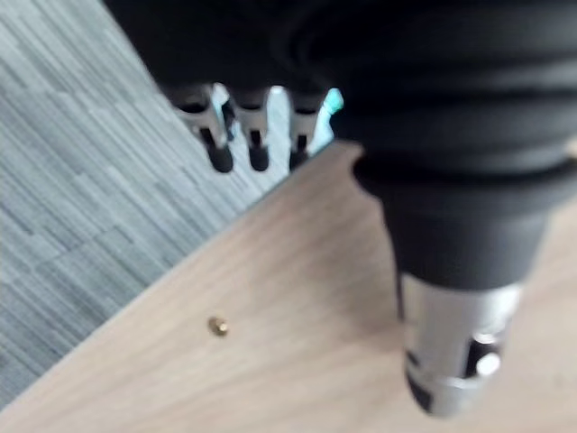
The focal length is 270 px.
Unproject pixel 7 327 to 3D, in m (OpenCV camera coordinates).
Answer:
(-0.538, 0.198, 0.500)

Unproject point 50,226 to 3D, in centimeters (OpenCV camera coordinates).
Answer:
(-59.5, 1.3, 66.0)

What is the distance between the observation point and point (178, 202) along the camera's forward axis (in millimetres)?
1040

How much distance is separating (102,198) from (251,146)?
846mm

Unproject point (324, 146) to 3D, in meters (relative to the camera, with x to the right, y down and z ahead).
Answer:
(0.006, -0.017, 0.063)

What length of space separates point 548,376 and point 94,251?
0.868m

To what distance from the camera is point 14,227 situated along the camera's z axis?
1.974ft

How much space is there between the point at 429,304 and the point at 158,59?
0.264ft

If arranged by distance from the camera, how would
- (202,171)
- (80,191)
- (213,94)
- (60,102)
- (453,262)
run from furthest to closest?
1. (202,171)
2. (60,102)
3. (80,191)
4. (213,94)
5. (453,262)

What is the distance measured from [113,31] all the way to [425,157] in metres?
1.824

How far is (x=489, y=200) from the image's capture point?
4.1 centimetres

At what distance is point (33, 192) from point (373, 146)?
91.5 cm

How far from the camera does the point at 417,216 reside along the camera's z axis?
0.047 meters

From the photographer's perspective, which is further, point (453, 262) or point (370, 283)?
point (370, 283)

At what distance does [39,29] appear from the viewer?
1013mm

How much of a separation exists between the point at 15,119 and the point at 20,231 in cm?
36.7

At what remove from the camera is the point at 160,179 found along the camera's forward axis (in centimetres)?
104.6

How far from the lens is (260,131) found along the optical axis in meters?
0.154

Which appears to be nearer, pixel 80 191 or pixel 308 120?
pixel 308 120

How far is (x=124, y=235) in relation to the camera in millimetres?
795

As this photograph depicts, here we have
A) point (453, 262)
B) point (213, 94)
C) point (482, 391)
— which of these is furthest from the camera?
point (213, 94)

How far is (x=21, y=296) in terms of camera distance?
0.543 m

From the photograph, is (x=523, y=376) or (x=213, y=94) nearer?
(x=523, y=376)
